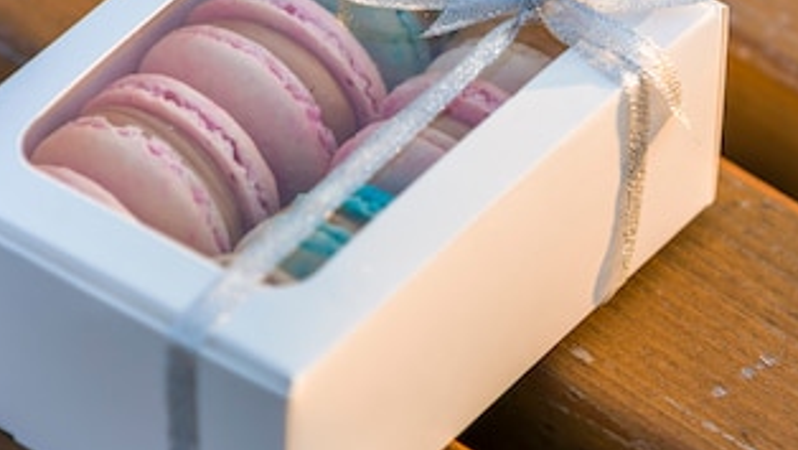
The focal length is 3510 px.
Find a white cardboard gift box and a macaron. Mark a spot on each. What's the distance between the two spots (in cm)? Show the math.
White cardboard gift box: at (306, 344), depth ≈ 65.0 cm
Macaron: at (166, 161), depth ≈ 68.4 cm
Gap across the image ≈ 4.5 cm
Depth gap = 68.4 - 65.0 = 3.4 cm
Straight-line distance = √(gap across the image² + depth gap²) = √(4.5² + 3.4²) = 5.6 cm
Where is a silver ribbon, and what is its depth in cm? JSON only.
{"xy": [458, 3], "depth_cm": 71.9}
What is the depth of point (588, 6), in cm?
71.8
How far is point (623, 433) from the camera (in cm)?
72.6
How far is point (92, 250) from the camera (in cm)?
66.2
